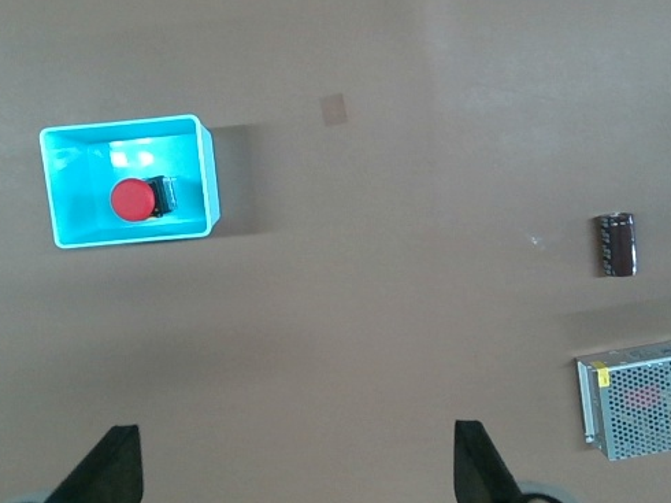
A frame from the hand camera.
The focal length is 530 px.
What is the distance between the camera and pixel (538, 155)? 0.536 m
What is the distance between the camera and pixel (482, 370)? 0.569 m
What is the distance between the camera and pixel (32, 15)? 0.516 m
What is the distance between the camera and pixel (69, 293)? 0.557 m
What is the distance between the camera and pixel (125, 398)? 0.574 m
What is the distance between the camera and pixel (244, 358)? 0.567 m
